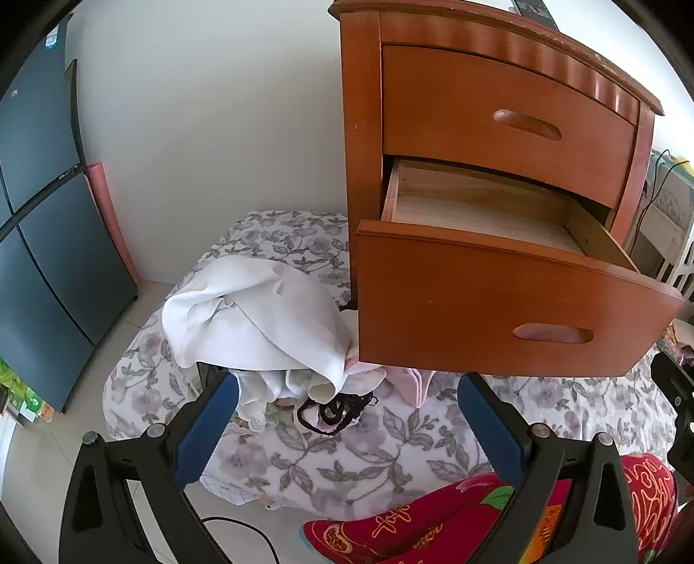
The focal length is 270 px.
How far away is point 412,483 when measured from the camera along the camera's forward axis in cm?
25.0

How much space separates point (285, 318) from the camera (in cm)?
28.9

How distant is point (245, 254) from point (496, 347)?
589 millimetres

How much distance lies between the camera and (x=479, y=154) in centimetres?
27.8

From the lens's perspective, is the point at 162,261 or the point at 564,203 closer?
the point at 564,203

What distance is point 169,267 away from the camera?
1.155 m

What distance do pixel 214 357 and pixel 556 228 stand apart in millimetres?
581

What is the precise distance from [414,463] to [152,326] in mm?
550

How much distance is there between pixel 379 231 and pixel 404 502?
0.302 m

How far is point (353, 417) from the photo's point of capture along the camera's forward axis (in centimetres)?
30.7

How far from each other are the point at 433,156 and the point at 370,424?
13.98 inches

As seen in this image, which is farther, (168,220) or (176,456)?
(168,220)

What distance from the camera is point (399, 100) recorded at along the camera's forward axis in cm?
26.1

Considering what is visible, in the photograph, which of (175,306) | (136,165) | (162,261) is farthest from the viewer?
(162,261)

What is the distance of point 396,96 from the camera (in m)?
0.258

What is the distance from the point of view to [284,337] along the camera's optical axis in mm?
283

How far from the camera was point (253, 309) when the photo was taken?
29.7 cm

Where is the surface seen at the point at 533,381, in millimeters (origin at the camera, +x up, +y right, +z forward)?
(-157, 307, 338)

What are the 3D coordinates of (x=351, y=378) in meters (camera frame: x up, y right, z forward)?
(-0.117, 0.005, 0.311)

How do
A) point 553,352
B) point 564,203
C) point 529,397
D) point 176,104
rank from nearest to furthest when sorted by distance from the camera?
point 553,352, point 529,397, point 564,203, point 176,104

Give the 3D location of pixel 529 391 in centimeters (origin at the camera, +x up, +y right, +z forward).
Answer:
(-16.7, 29.1, 32.5)

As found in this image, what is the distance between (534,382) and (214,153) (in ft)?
3.373
